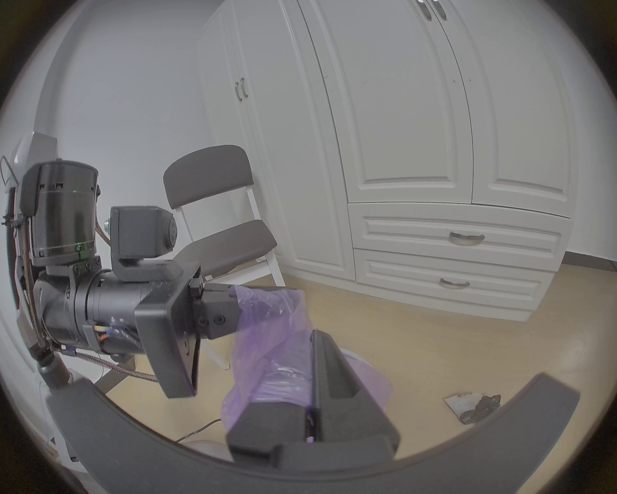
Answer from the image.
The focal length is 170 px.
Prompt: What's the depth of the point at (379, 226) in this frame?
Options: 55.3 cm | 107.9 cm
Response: 55.3 cm

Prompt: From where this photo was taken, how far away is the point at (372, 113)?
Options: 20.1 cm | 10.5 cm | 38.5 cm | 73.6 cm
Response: 38.5 cm

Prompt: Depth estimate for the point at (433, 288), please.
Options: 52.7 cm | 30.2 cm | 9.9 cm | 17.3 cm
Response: 52.7 cm

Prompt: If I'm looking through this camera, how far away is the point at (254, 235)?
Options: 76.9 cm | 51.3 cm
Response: 51.3 cm

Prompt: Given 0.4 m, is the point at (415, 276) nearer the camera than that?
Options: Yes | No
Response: No

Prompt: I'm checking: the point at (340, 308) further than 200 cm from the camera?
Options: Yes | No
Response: No

